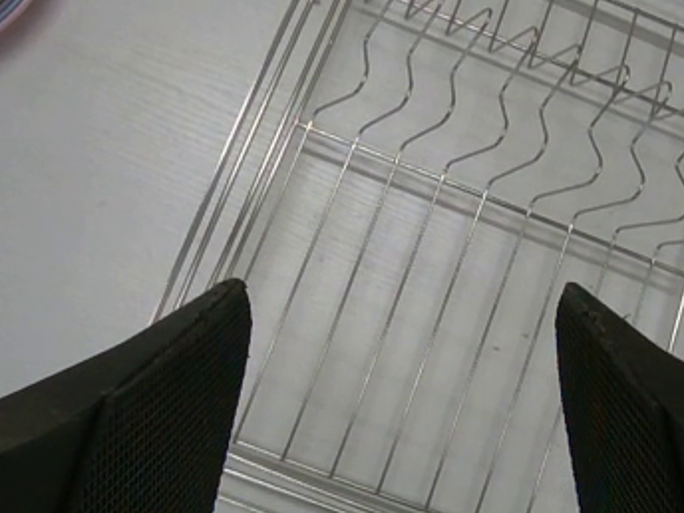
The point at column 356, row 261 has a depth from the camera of 508 millimetres.
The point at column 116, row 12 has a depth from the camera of 529 millimetres.
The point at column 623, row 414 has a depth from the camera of 94 millimetres.
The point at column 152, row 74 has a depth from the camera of 524 millimetres.
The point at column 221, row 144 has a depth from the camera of 519 millimetres.
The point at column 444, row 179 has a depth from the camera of 512 millimetres.
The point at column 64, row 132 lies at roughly 517 millimetres from the camera.
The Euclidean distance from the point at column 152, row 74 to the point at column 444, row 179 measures 205 millimetres.
